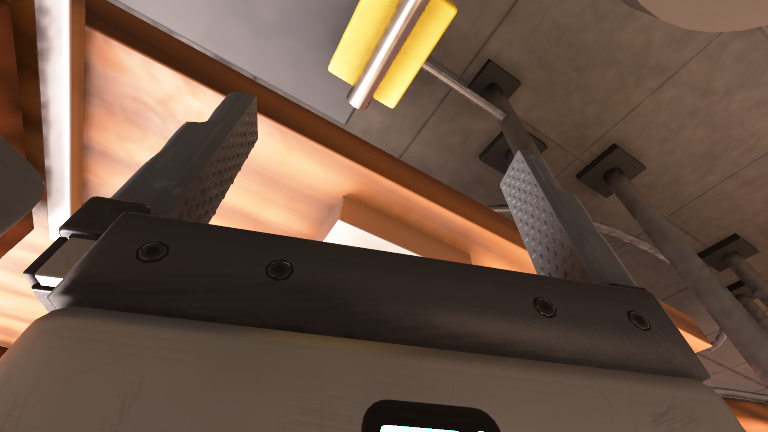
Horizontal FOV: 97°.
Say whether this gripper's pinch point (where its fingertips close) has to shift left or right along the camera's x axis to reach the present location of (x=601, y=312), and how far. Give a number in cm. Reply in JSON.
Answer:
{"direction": "right", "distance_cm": 4.1}

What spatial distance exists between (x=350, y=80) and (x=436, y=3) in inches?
2.09

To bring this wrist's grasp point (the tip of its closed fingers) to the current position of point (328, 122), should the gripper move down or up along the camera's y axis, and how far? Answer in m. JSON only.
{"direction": "up", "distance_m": 0.053}

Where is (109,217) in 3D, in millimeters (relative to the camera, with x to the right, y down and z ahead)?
(-57, 0, 72)

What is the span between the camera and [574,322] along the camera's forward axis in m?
0.065

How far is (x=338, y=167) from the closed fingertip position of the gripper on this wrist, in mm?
150

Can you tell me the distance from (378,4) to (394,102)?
0.046m

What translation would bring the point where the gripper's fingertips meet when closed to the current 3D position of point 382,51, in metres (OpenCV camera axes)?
(-0.003, -0.043, 0.007)

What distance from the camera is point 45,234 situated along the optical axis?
35.6 cm

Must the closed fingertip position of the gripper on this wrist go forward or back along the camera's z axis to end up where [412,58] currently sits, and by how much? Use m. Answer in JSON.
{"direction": "forward", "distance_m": 0.019}

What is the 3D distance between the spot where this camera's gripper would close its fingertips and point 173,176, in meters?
0.085

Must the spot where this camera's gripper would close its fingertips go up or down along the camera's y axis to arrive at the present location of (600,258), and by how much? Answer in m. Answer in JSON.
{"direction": "down", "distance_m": 0.044}

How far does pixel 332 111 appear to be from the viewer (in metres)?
0.207

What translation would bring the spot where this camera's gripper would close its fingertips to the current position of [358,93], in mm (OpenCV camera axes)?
(-15, -29, 20)

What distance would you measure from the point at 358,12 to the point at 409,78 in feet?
0.125

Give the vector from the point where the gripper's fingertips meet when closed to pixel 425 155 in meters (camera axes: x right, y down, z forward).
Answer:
(0.164, -0.211, 1.228)

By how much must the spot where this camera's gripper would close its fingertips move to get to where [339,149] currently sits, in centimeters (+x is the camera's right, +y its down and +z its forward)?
(-4.0, -2.5, 14.1)

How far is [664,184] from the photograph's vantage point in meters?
1.445

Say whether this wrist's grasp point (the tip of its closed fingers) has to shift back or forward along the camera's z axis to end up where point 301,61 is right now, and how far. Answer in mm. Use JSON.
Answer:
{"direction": "forward", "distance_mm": 39}

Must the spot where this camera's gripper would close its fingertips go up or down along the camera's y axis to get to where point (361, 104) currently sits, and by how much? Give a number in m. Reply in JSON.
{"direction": "up", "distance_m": 0.025}
